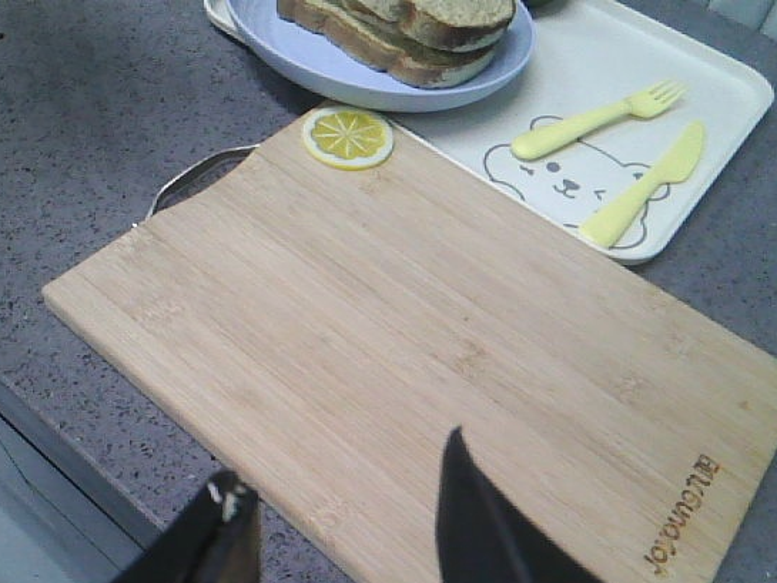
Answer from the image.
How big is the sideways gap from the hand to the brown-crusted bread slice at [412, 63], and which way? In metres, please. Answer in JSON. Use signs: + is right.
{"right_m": 0.049}
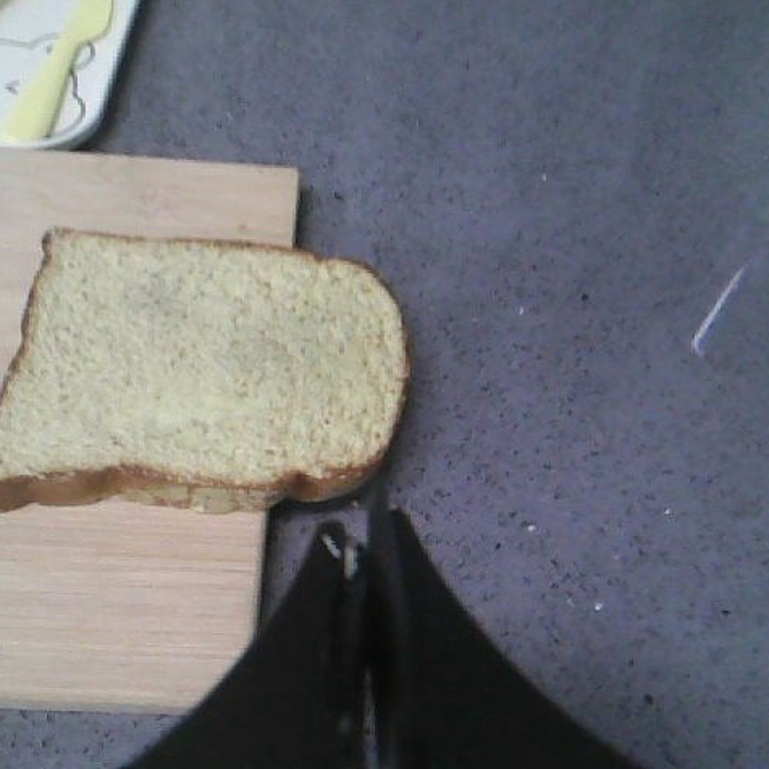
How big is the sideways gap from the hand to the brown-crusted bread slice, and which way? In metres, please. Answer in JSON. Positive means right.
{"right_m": -0.063}
